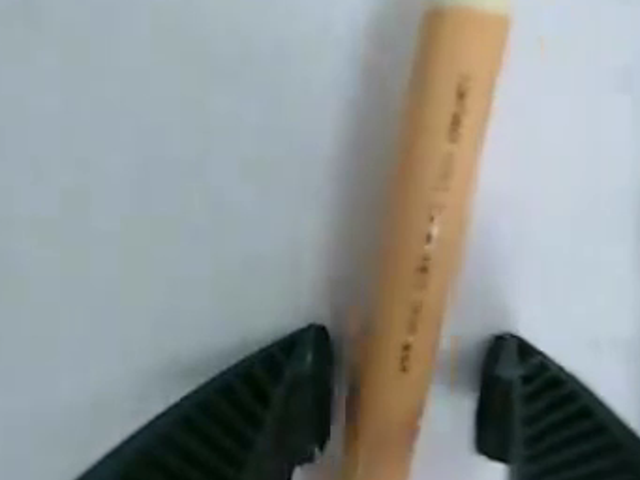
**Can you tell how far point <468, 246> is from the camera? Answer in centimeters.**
14.2cm

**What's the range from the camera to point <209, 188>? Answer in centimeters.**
13.7cm

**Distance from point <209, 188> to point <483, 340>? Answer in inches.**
2.1in

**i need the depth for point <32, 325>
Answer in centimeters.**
14.1cm

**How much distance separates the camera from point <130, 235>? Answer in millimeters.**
138mm

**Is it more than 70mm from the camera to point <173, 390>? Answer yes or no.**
yes

